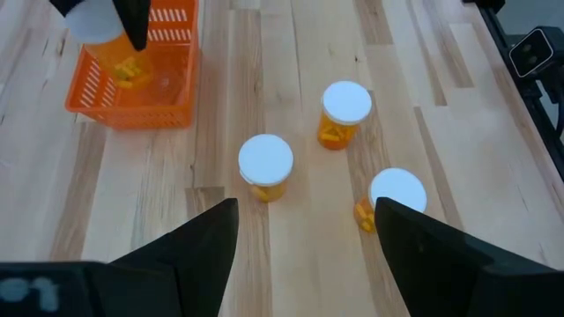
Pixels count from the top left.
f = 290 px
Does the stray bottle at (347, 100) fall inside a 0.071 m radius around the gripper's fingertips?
nope
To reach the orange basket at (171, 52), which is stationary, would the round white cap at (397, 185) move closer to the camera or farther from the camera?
farther
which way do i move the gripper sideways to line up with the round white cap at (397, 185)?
right
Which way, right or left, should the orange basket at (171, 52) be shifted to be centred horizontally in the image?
right
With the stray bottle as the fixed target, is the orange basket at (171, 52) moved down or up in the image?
down
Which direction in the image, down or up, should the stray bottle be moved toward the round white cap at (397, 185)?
down
